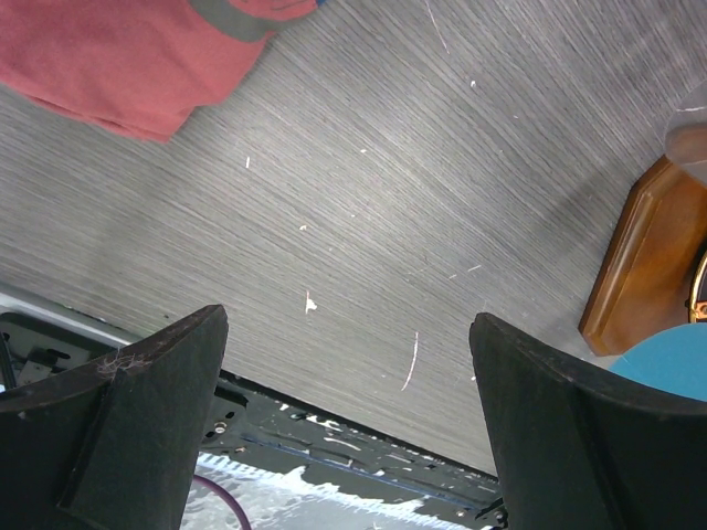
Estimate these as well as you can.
> How far into the scene is the point at (150, 420), counting from the camera?
~9.4 cm
> From this vantage point, how far off is the point at (666, 140)?
~28.4 cm
> Determine whether the point at (204, 341) or the point at (613, 176) is closer to the camera.
the point at (204, 341)
> The point at (78, 211) — depth?
~26.0 cm
> which one is more distant the point at (356, 65) or the point at (45, 351)
the point at (45, 351)
